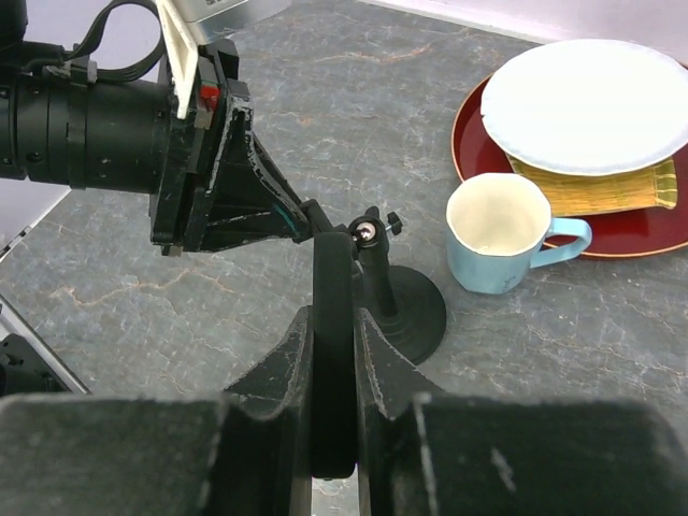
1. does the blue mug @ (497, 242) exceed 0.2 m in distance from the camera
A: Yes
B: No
A
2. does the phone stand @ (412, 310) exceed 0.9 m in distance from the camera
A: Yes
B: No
B
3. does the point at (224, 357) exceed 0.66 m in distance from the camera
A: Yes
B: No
B
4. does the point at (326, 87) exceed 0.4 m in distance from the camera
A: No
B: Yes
B
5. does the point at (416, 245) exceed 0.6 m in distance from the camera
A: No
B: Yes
A
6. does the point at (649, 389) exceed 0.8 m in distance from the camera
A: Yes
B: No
B
